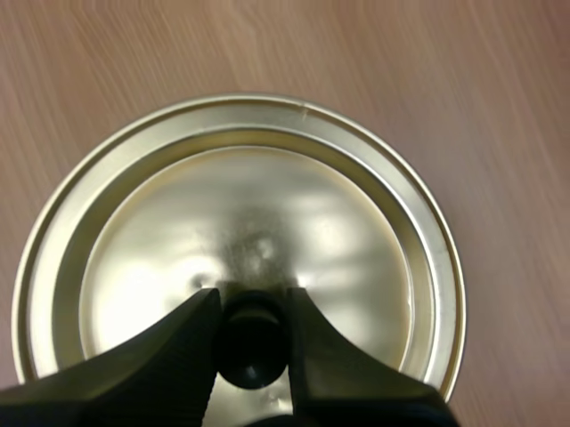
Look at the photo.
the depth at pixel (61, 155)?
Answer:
23 cm
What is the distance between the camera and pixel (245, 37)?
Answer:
25 cm
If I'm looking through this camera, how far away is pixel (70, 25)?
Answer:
24 cm
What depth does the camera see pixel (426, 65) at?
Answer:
26 cm
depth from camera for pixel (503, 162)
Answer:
26 cm
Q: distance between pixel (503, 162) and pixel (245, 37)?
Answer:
21 cm
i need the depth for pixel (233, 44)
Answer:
25 cm
